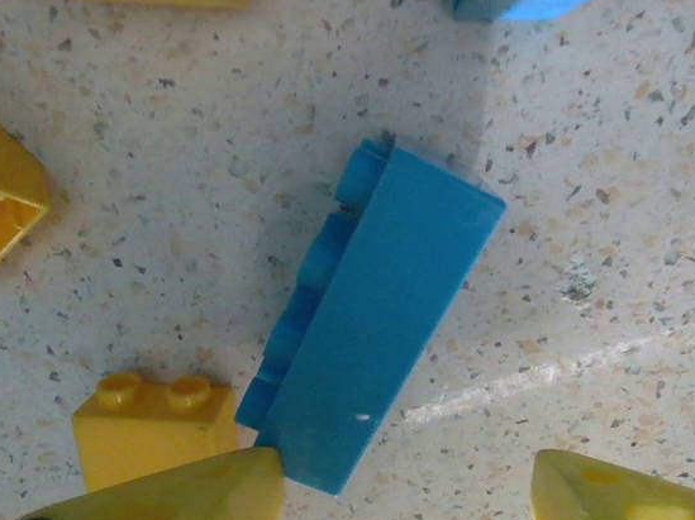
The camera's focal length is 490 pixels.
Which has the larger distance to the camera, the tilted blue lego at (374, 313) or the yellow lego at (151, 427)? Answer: The yellow lego, I'd say.
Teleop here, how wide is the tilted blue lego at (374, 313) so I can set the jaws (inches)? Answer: Around 1.0 in across.
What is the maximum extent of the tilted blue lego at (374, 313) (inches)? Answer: Estimated 2.4 in.
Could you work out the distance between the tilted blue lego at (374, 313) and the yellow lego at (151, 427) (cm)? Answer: Approximately 6.0 cm.
